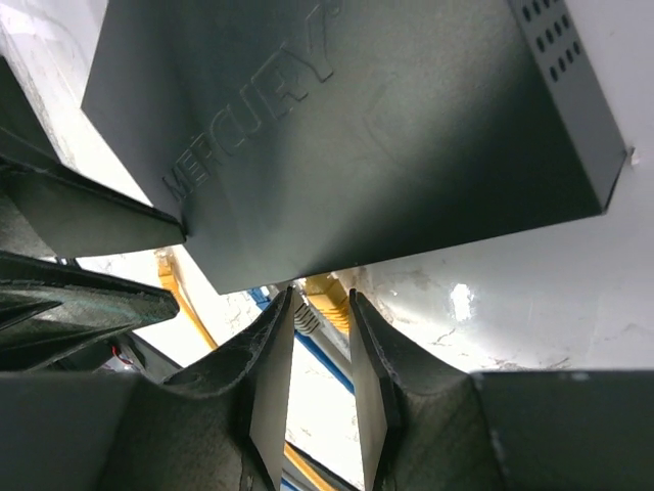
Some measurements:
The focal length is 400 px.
Q1. Which of these is closer to the viewer: the spot at (482, 347) or the spot at (633, 190)?
A1. spot at (633, 190)

Q2. How far is it from the grey plug at (307, 319) over to the yellow plug at (332, 295)? (Unit: mm) No need to be exact. Leave out the unit.
A2. 26

Q3. What's the straight distance from the spot at (605, 347) over to the spot at (28, 110)? (Unit: mm) No need to be exact. Leave out the unit.
A3. 349

Q4. Which is the more distant of the spot at (28, 110) and the yellow plug at (332, 295)?
A4. spot at (28, 110)

